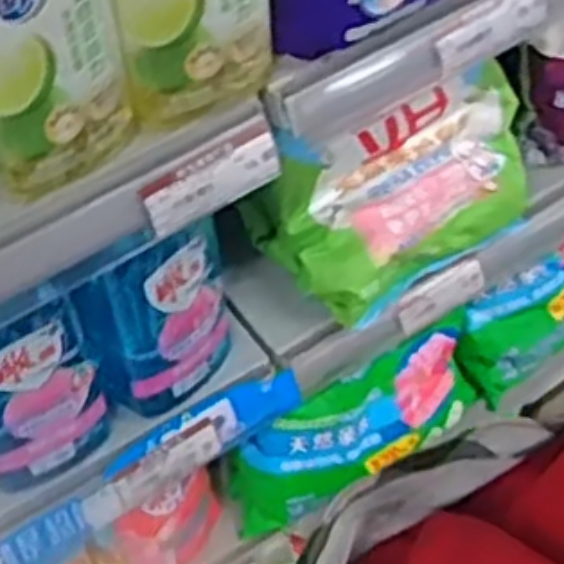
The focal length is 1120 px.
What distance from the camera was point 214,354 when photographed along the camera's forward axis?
2.876 ft

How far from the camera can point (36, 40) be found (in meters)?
0.56

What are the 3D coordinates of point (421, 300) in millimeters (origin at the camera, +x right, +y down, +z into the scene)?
(119, 16, 978)

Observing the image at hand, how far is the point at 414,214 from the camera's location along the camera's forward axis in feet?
2.94

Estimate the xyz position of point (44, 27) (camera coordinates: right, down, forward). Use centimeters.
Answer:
(-12.2, -13.1, 56.4)

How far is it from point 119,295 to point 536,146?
1.441 feet

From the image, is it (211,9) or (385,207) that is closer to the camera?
(211,9)

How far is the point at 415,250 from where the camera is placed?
913mm

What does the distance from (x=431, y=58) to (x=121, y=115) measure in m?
0.21

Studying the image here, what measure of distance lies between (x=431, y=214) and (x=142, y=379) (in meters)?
0.27

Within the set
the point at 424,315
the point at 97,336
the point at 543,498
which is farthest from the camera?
the point at 424,315

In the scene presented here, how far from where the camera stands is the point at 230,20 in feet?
2.06

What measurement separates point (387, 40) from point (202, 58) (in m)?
0.14

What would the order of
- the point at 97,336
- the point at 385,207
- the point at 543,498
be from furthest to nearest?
the point at 385,207, the point at 97,336, the point at 543,498

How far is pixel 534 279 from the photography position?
118.0cm

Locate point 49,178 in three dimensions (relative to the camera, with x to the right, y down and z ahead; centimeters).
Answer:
(-13.5, -6.0, 64.0)

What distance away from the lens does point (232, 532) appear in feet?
3.76

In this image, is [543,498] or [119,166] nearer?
[543,498]

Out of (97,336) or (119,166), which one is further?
(97,336)

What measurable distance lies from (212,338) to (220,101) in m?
0.25

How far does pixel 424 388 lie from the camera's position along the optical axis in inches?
43.46

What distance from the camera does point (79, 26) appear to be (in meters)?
0.58

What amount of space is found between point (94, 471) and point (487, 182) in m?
0.39
